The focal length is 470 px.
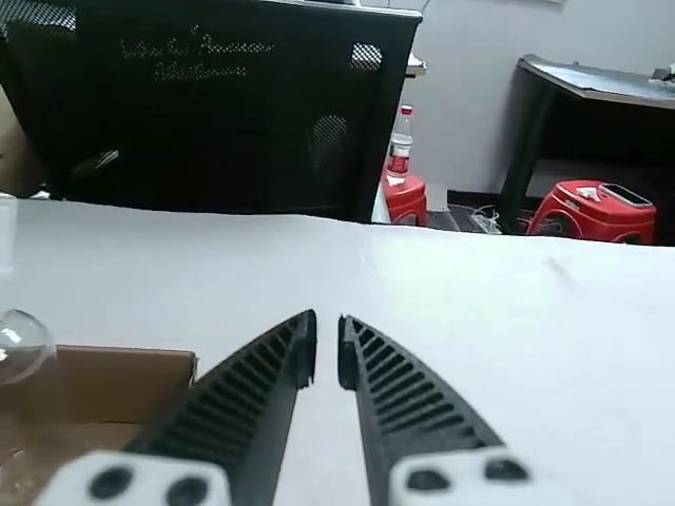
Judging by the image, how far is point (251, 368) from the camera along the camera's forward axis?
0.105 metres

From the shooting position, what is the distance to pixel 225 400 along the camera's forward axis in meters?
0.096

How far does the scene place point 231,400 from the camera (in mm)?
96

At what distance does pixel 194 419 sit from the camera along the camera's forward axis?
90 mm

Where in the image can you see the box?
(107, 383)

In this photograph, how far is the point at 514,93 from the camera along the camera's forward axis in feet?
6.718

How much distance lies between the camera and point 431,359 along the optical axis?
14.24 inches

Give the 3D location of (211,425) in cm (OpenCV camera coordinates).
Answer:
(-2.5, 3.2, 8.9)

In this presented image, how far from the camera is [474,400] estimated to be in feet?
1.091

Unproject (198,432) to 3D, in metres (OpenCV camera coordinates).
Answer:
(-0.027, 0.033, 0.087)

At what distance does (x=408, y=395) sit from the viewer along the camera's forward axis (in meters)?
0.098
